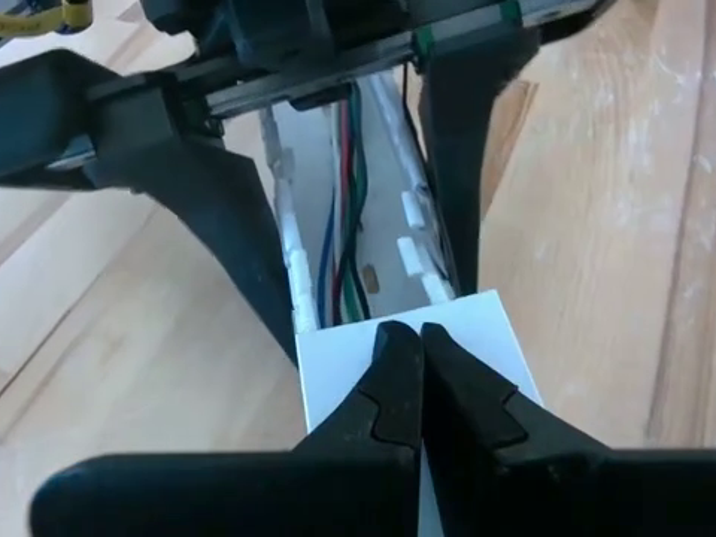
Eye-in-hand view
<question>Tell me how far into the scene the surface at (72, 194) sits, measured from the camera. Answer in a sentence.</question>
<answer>The surface at (72, 194) lies at roughly 18cm from the camera.</answer>
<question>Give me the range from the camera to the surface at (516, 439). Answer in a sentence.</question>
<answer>Measured from the camera, the surface at (516, 439) is 6cm away.</answer>
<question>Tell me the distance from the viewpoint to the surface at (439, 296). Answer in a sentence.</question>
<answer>The surface at (439, 296) sits 12cm from the camera.</answer>
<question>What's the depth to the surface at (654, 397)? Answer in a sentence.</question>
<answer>In camera coordinates, the surface at (654, 397) has a depth of 12cm.</answer>
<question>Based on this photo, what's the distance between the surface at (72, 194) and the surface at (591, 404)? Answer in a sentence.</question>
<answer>distance from the surface at (72, 194) to the surface at (591, 404) is roughly 18cm</answer>
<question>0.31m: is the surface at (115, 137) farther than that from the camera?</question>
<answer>Nope.</answer>
